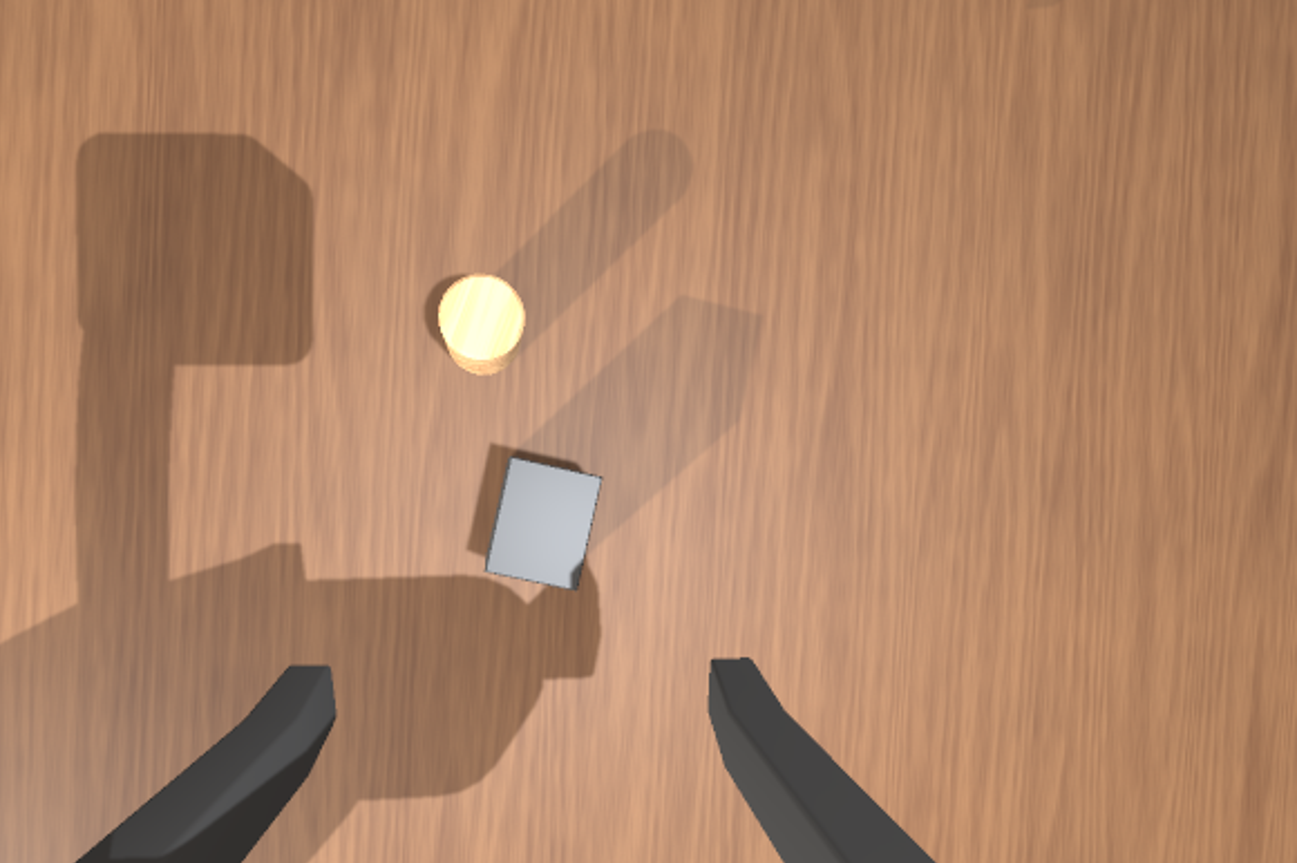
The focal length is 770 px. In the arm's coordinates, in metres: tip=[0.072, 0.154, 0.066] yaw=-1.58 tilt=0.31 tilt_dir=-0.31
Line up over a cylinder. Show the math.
Cylinder: pixel (481, 323)
Spot straight below the gripper: (508, 582)
Gap right in the picture ≈ -0.009 m
Gap up in the picture ≈ 0.094 m
Picture right, in the arm's axes = (cos(yaw), sin(yaw)) = (cos(-1.58), sin(-1.58)) = (-0.009, -1.000)
Picture up, in the arm's axes = (-sin(yaw), cos(yaw)) = (1.000, -0.009)
Move = gap right × picture right + gap up × picture up = -0.009 × (-0.009, -1.000) + 0.094 × (1.000, -0.009) = (0.094, 0.008) m
Target = tip + move = (0.072, 0.154) + (0.094, 0.008) = (0.166, 0.162) m
Distance to move = √(0.094² + 0.008²) = 0.094 m
Already lined up (within 0.02 m)? 0.094 ≥ 0.02, so no
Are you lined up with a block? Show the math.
Block: pixel (542, 524)
Spot straight below the gripper: (508, 582)
Gap right in the picture ≈ 0.011 m
Gap up in the picture ≈ 0.026 m
Picture right, in the arm's axes = (cos(yaw), sin(yaw)) = (cos(-1.58), sin(-1.58)) = (-0.009, -1.000)
Picture up, in the arm's axes = (-sin(yaw), cos(yaw)) = (1.000, -0.009)
Move = gap right × picture right + gap up × picture up = 0.011 × (-0.009, -1.000) + 0.026 × (1.000, -0.009) = (0.026, -0.011) m
Target = tip + move = (0.072, 0.154) + (0.026, -0.011) = (0.098, 0.143) m
Distance to move = √(0.026² + (-0.011)²) = 0.028 m
Lined up (within 0.02 m)? 0.028 ≥ 0.02, so no
